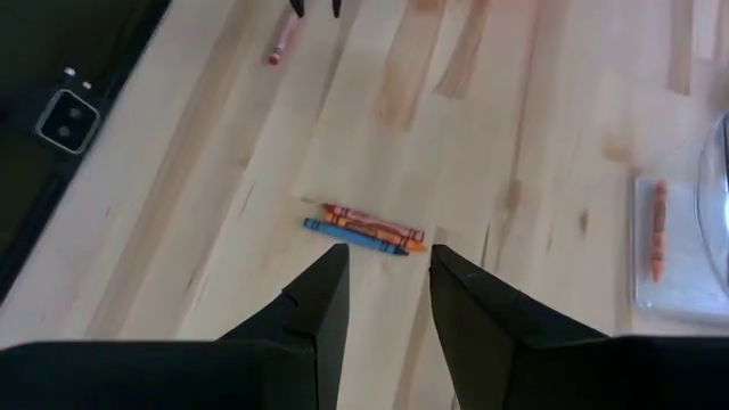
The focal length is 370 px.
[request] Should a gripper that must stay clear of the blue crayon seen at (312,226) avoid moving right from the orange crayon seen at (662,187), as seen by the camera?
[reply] no
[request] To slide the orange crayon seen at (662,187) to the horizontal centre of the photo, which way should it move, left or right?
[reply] left
